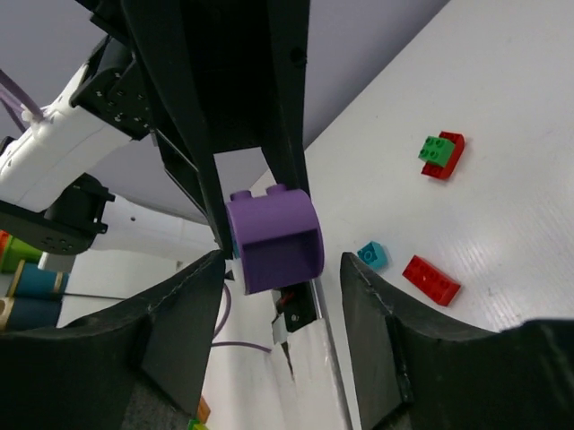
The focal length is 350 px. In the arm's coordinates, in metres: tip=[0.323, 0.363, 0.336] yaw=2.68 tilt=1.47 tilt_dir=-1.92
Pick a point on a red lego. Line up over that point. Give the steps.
Red lego: at (427, 278)
Going straight down, the gripper lands at: (281, 256)
Error right in the image ≈ -0.095 m (as if seen from straight overhead; perspective puts the point's pixel right of the landing spot)
Error up in the image ≈ 0.090 m (as if seen from straight overhead; perspective puts the point's pixel below the landing spot)
Image right, in the arm's axes = (cos(yaw), sin(yaw)) = (cos(2.68), sin(2.68)) = (-0.895, 0.445)
Image up, in the arm's axes = (-sin(yaw), cos(yaw)) = (-0.445, -0.895)
Move = error right · image right + error up · image up = -0.095 · (-0.895, 0.445) + 0.090 · (-0.445, -0.895) = (0.045, -0.123) m
Target = tip + move = (0.323, 0.363) + (0.045, -0.123) = (0.368, 0.240) m
Length of the move = √(0.045² + (-0.123)²) = 0.131 m
Lined up to begin with (within 0.02 m)? 0.131 ≥ 0.02, so no
